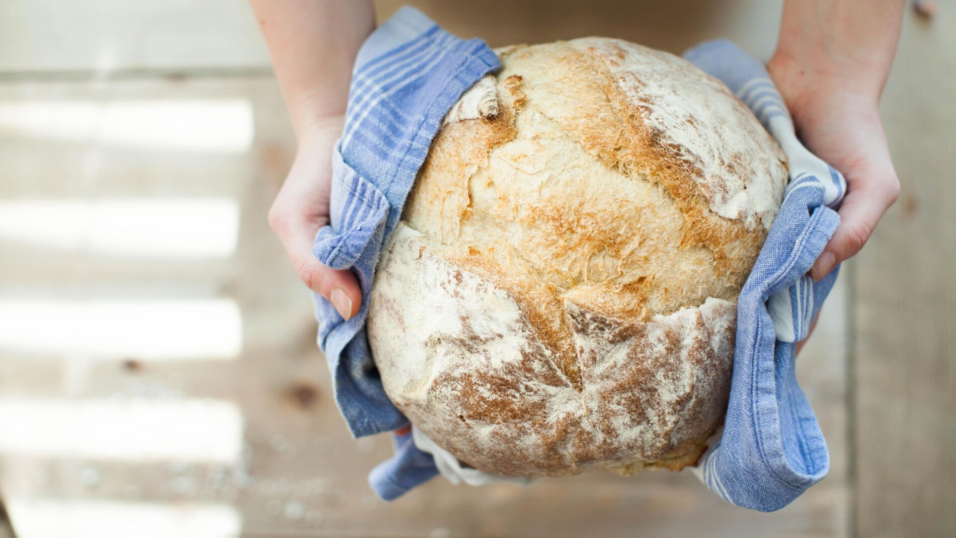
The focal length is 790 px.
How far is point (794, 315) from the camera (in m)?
0.46
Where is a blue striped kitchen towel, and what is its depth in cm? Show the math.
Location: (378, 198)
Opposite edges: (374, 488), (408, 10)
Span in the image = √((408 - 374)² + (488 - 10)²) = 479 px
Real span ≈ 29.6 cm
Distance from the camera = focal length × real span / span in the image = 790 × 29.6 / 479 = 48.8 cm
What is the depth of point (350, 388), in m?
0.53
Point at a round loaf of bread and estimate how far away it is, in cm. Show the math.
Location: (574, 263)
Opposite edges: (479, 465), (674, 56)
Span in the image = √((674 - 479)² + (465 - 56)²) = 453 px
Real span ≈ 25.7 cm
Distance from the camera = focal length × real span / span in the image = 790 × 25.7 / 453 = 44.8 cm
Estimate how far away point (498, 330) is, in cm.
43.7
